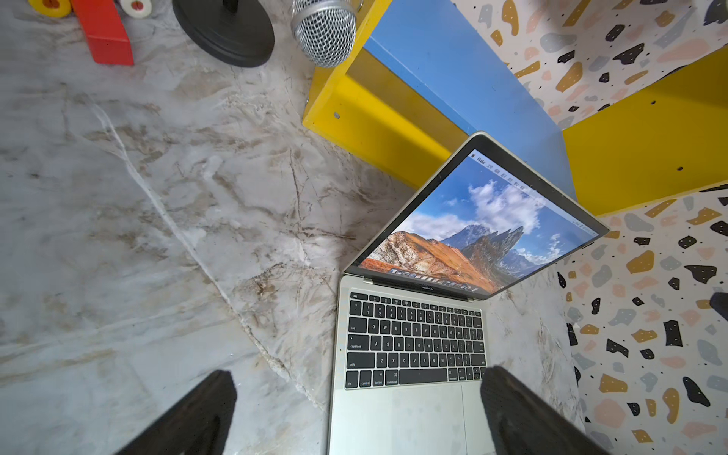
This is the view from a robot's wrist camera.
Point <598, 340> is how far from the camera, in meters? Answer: Maybe 0.656 m.
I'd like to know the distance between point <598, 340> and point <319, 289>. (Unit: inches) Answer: Around 30.5 in.
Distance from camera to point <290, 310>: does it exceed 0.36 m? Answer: Nope
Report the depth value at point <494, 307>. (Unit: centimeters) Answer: About 50.4 cm.
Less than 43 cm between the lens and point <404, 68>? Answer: Yep
